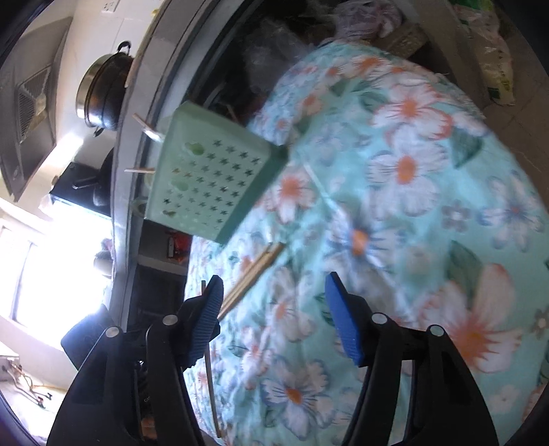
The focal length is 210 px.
<question>Range to the point at (443, 249) (inches)?</question>
<answer>From the lens, the point at (443, 249) is about 3.2in away.</answer>
<question>Is it the point at (127, 234) or the point at (184, 143) that's closer to the camera?</question>
<answer>Depth-wise, of the point at (127, 234) and the point at (184, 143), the nearer is the point at (184, 143).</answer>
<question>Depth to the point at (226, 95), please. (in inches)</question>
<answer>From the lens, the point at (226, 95) is about 25.6in away.</answer>
<question>Measured from the camera, is the point at (374, 186) farther than the point at (200, 397)? Yes or no?</question>
<answer>No.</answer>
